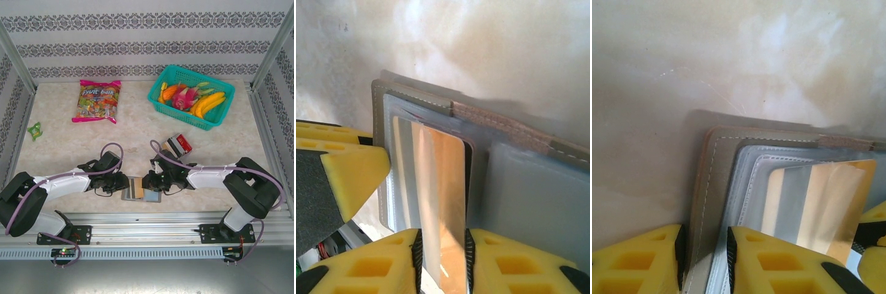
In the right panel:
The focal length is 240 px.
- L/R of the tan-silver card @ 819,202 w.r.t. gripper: right
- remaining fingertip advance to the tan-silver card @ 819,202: 2 centimeters
